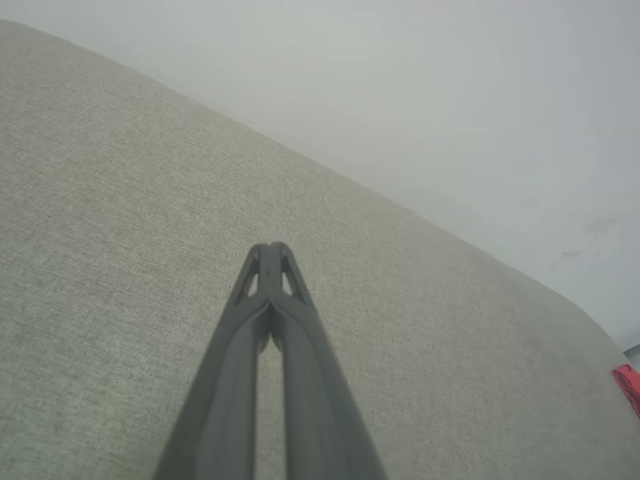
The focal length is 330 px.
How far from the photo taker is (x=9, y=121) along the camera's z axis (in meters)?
0.209

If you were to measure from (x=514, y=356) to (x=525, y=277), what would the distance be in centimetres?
25.4

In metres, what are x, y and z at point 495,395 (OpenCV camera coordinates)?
(0.147, 0.131, 0.291)

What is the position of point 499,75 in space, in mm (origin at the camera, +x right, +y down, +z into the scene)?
(308, -284, 575)

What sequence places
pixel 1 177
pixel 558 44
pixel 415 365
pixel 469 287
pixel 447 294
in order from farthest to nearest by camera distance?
pixel 558 44 > pixel 469 287 > pixel 447 294 > pixel 415 365 > pixel 1 177

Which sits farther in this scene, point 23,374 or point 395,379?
point 395,379

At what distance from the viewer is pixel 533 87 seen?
589 millimetres

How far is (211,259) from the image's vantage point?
8.81 inches

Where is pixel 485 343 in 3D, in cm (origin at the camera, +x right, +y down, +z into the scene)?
(16.0, 10.1, 33.7)

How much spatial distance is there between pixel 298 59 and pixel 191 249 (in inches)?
18.31

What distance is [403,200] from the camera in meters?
0.725

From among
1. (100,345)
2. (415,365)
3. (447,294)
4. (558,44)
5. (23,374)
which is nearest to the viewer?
(23,374)

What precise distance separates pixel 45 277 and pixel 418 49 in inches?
23.71

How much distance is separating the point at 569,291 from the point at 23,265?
1106 mm

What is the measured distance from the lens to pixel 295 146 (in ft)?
2.129

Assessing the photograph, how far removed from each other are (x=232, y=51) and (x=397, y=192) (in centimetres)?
42.5

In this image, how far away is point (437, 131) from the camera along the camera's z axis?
2.078 feet

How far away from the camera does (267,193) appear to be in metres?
0.316

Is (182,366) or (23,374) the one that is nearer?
(23,374)

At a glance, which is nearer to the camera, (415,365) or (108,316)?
(108,316)

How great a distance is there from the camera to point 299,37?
0.531 meters

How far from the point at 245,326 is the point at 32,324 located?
0.141m

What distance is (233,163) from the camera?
32.6cm
